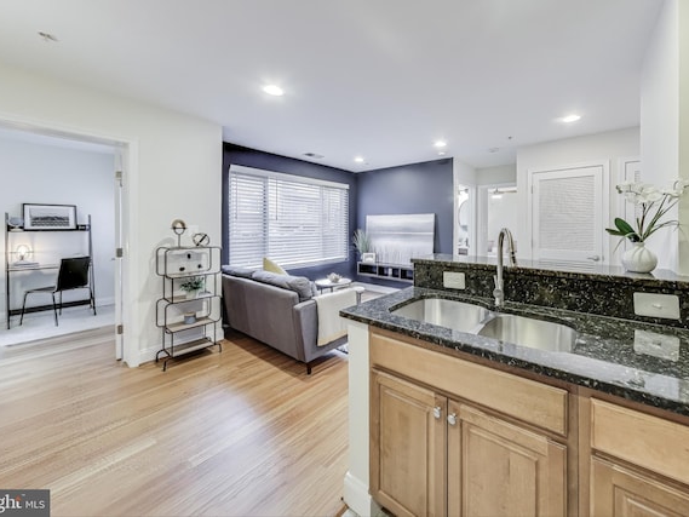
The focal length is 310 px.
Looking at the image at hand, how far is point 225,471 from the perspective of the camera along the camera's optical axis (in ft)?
5.71

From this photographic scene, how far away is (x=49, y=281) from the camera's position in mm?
4941

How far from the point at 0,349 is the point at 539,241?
5.59 m

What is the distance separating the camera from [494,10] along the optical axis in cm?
174

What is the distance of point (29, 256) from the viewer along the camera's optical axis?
4.71 m

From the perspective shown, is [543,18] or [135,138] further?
[135,138]

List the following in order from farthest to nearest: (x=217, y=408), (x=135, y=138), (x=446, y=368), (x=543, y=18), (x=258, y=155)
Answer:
(x=258, y=155) → (x=135, y=138) → (x=217, y=408) → (x=543, y=18) → (x=446, y=368)

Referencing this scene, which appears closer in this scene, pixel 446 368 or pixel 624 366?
pixel 624 366

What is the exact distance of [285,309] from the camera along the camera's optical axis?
2929mm

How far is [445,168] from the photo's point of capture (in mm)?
5319

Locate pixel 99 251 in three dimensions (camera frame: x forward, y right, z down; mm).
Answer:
(5333, -4063, -121)

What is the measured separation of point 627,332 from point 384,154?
14.4 ft

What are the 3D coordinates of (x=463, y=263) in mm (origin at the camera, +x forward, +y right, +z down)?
(1711, 661, 27)

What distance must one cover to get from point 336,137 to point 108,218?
4.17 meters

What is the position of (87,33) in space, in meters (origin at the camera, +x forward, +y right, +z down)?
(2.02, -1.61, -1.42)

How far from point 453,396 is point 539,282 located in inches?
29.9

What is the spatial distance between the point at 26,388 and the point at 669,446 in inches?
154

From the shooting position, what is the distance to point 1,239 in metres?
4.50

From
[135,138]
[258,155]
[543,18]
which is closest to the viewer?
[543,18]

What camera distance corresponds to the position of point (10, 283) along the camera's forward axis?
4528mm

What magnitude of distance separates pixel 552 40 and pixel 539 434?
7.76ft

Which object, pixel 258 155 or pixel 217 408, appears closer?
pixel 217 408

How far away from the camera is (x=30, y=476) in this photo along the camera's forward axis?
1.71m
